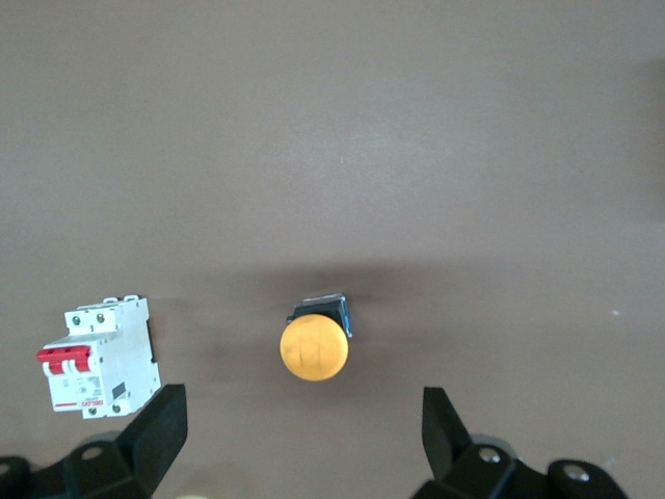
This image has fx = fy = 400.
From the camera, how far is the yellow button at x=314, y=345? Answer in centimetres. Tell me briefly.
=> 23.1 cm from the camera.
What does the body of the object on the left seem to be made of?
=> Hard plastic
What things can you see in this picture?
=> A white circuit breaker with a red switch, a round yellow button on a dark base, and two black gripper fingers on a plain surface.
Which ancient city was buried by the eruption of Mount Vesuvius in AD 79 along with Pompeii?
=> Herculaneum was also buried by that eruption.
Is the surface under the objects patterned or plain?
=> It is mostly plain and greyish-beige, with soft shadows and a few tiny specks.
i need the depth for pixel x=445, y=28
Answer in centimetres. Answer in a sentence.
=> I'd say 28.2 cm.
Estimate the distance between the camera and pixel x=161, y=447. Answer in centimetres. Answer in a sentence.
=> Its depth is about 12.7 cm.
